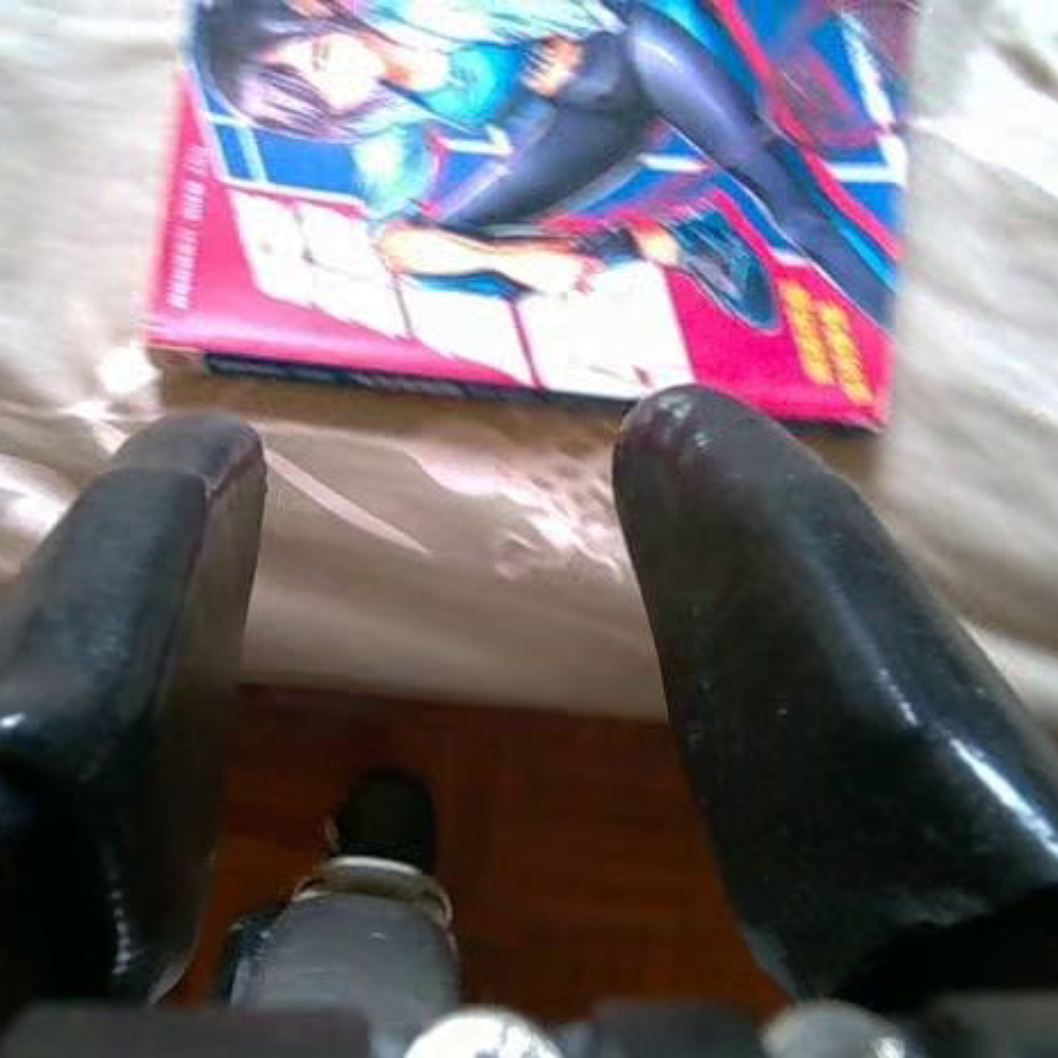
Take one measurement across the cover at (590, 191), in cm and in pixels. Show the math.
Actual span ≈ 21.0 cm
Edge pixels: (174, 162), (897, 214)
Span in pixels = √((897 - 174)² + (214 - 162)²) = 725 px
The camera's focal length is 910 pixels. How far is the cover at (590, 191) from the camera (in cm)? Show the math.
Distance = focal length · actual span / span in pixels = 910 · 21.0 / 725 = 26.4 cm
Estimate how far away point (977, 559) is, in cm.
25.6
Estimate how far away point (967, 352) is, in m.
0.26
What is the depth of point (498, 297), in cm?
25.9
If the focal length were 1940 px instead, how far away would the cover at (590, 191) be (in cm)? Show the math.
Distance = focal length · actual span / span in pixels = 1940 · 21.0 / 725 = 56.2 cm
